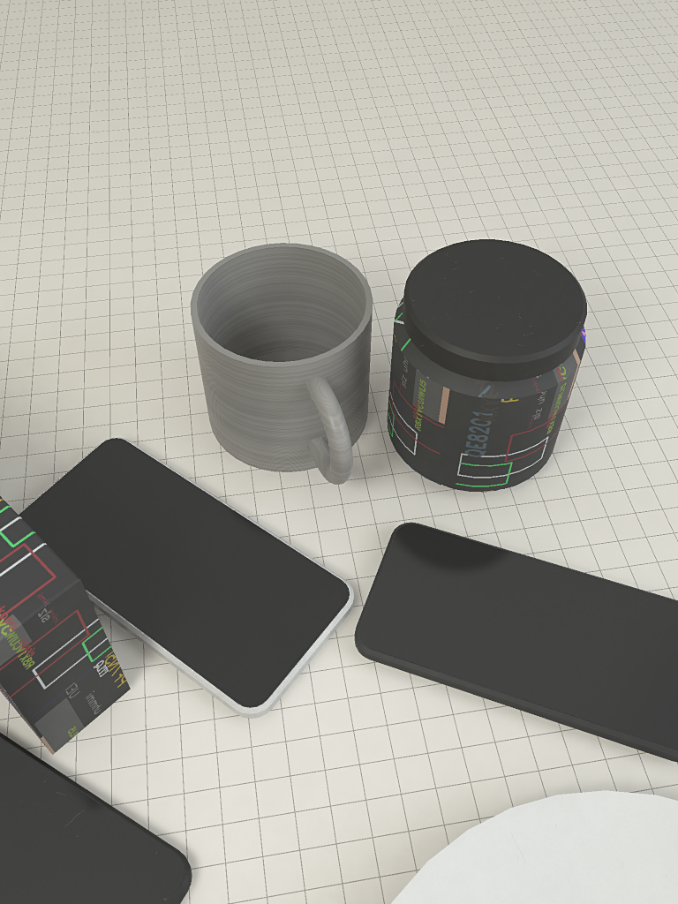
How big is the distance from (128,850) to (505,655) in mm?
167

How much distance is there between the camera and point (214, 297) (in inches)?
16.92

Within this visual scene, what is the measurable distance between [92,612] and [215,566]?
0.090 meters

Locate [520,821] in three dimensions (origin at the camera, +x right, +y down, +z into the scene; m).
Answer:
(0.066, 0.135, 0.319)

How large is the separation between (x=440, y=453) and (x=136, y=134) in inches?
14.55

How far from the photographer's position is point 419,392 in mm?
390

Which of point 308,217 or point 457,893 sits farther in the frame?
point 308,217

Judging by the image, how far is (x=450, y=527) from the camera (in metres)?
0.420

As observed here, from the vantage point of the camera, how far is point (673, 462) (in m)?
0.445

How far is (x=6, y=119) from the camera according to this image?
0.639m

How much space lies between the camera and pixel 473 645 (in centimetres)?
37.3

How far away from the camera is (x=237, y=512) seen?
0.415 meters

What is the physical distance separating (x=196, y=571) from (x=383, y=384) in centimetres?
15.1

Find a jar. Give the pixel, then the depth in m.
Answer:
[484,363], 0.361 m

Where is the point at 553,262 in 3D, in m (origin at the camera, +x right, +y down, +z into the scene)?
(0.097, -0.086, 0.396)

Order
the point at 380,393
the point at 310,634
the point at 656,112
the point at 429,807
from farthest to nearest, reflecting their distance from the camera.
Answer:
1. the point at 656,112
2. the point at 380,393
3. the point at 310,634
4. the point at 429,807

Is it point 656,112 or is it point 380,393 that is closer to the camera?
point 380,393

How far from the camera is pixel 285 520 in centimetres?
42.2
